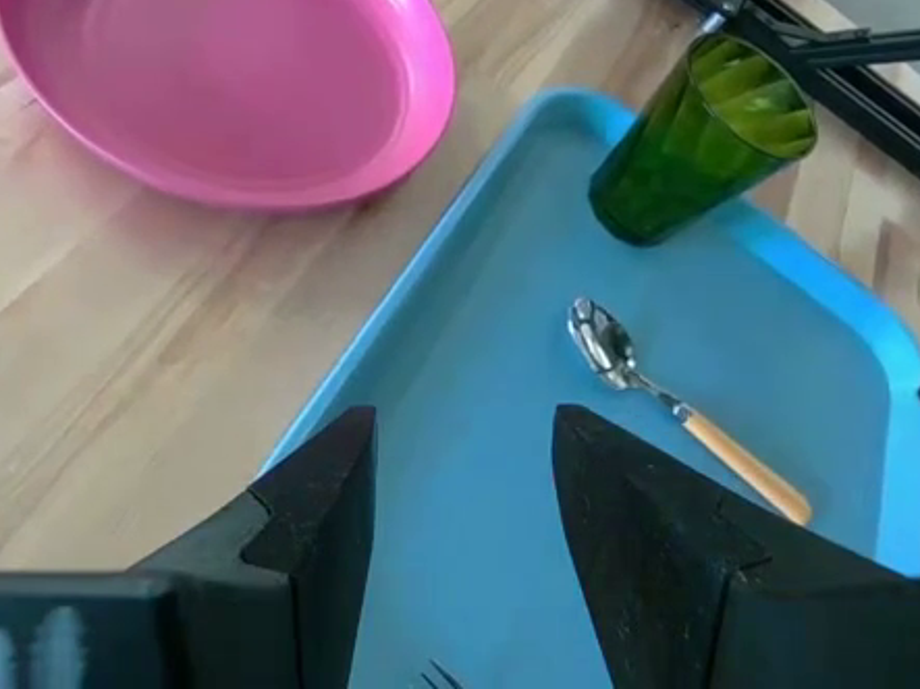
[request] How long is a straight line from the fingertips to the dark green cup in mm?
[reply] Approximately 320 millimetres
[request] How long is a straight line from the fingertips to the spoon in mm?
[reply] Approximately 304 millimetres
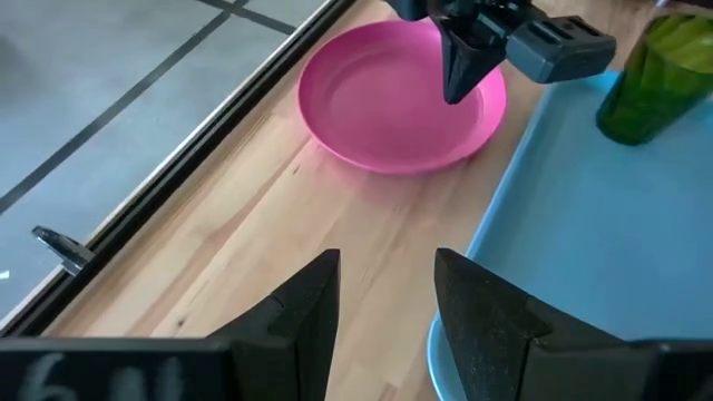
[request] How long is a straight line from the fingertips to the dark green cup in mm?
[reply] Approximately 391 millimetres
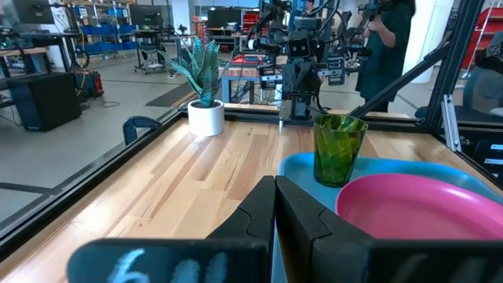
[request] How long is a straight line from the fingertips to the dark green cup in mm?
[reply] Approximately 352 millimetres
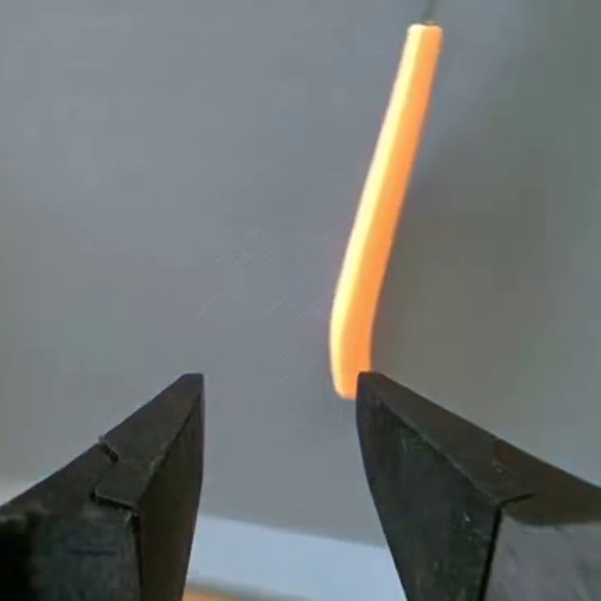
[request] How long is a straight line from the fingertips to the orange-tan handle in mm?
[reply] Approximately 95 millimetres
